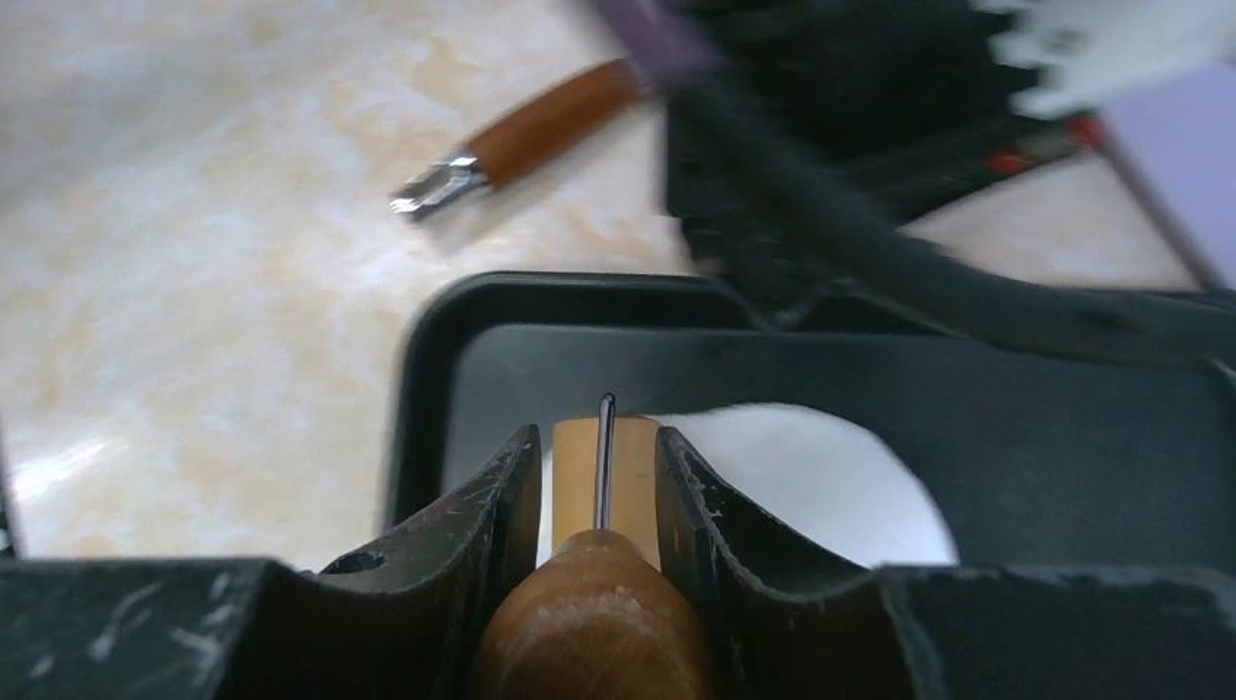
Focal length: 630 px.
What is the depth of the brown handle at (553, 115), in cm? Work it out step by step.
Physical size ≈ 2.4 cm
Edge pixels: (541, 95), (572, 146)
Size in pixels = √((572 - 541)² + (146 - 95)²) = 60 px
Depth = focal length × physical size / size in pixels = 630 × 2.4 / 60 = 25.2 cm
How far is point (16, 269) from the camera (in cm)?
29.1
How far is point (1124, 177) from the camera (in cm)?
26.4
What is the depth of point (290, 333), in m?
0.275
